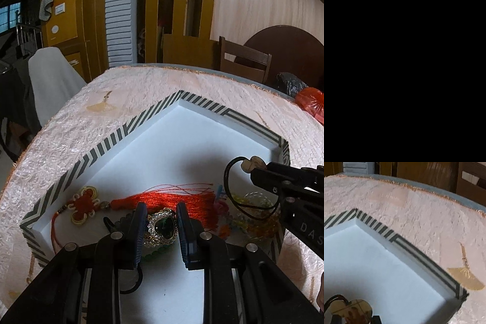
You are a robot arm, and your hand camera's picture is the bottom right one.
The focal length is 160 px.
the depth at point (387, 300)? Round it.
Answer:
Roughly 19 centimeters.
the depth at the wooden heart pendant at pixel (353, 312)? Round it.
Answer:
Roughly 11 centimeters.
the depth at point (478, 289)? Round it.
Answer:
Roughly 24 centimeters.
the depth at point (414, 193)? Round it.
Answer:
Roughly 48 centimeters.
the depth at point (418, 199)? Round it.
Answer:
Roughly 45 centimeters.
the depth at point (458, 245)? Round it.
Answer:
Roughly 31 centimeters.
